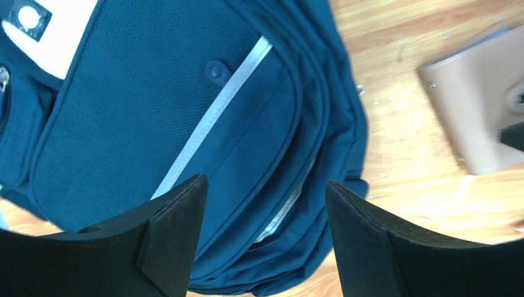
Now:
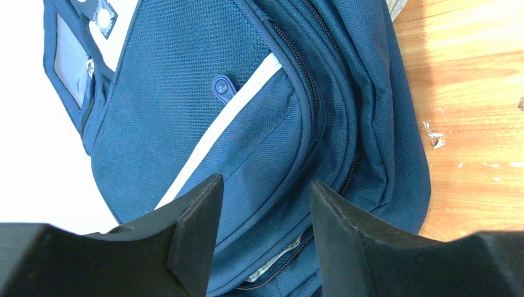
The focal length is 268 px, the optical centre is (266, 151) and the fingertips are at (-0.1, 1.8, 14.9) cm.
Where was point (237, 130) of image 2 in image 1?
[236, 107]
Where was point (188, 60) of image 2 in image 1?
[170, 52]
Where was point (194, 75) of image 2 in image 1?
[180, 65]
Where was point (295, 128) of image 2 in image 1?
[289, 94]
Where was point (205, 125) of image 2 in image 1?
[200, 110]
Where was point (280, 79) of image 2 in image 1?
[272, 58]
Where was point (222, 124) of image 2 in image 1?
[220, 105]
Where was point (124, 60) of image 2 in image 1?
[81, 62]
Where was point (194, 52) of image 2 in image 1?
[177, 43]
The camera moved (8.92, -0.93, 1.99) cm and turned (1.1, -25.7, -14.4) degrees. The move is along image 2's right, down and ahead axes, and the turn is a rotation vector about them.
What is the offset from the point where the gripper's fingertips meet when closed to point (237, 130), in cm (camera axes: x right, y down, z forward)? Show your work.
Same point in image 1: (236, 107)
Lens distortion: small
Without the rotation = (236, 107) rotated by (-1.1, 25.7, 14.4) degrees = (371, 119)
Disparity in x = 371 - 237 = 134 px
Pixels from centre = 371 - 266 = 105 px
Depth = (focal length * move right - pixels from centre * move ahead) / disparity = (268 * 8.92 - 105 * 1.99) / 134 = (2390.56 - 208.95) / 134 = 2181.61 / 134 = 16.3 cm
Right of the camera = (x - centre x) * depth / focal length = (237 - 266) * 16.3 / 268 = -1.8 cm
Down from the camera = (y - centre y) * depth / focal length = (130 - 151) * 16.3 / 268 = -1.3 cm
Offset = (right, down, depth) - fingertips = (-1.8, -1.3, 16.3) - (-0.1, 1.8, 14.9) = (-1.7, -3.1, 1.4) cm
Would closing now pinch that exact spot? no
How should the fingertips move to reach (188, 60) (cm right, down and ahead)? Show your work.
Same point in image 1: (170, 52)
Lens distortion: small
Without the rotation = (170, 52) rotated by (-1.1, 25.7, 14.4) degrees = (319, 56)
Disparity in x = 319 - 188 = 131 px
Pixels from centre = 319 - 266 = 53 px
Depth = (focal length * move right - pixels from centre * move ahead) / disparity = (268 * 8.92 - 53 * 1.99) / 131 = (2390.56 - 105.47) / 131 = 2285.09 / 131 = 17.4 cm
Right of the camera = (x - centre x) * depth / focal length = (188 - 266) * 17.4 / 268 = -5.1 cm
Down from the camera = (y - centre y) * depth / focal length = (60 - 151) * 17.4 / 268 = -5.9 cm
Offset = (right, down, depth) - fingertips = (-5.1, -5.9, 17.4) - (-0.1, 1.8, 14.9) = (-5.0, -7.7, 2.5) cm
Would closing now pinch that exact spot? no
